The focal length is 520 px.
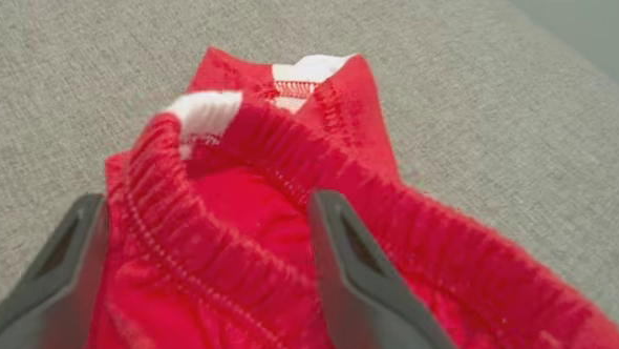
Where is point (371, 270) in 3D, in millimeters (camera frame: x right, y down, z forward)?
(10, 16, 92)

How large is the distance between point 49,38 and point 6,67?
2.1cm

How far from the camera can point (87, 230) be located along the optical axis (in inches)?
3.57

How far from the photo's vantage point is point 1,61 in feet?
0.545

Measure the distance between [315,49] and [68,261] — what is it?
0.149m

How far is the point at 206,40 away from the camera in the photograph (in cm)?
19.8

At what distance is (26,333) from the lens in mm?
69

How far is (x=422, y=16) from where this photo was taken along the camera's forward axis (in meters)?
0.251

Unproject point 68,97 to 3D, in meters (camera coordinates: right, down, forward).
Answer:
(-0.081, -0.026, 0.165)

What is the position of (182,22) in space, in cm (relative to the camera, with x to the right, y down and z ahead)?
(-5.0, -6.0, 20.1)

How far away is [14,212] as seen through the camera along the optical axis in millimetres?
137

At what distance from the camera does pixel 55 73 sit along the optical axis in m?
0.169

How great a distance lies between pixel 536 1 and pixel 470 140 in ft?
1.370

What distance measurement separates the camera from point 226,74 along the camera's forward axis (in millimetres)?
182

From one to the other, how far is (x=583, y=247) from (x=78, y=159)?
0.538ft

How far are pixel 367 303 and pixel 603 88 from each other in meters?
0.227

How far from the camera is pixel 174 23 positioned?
0.654 feet

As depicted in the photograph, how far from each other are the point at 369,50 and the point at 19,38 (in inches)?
5.41
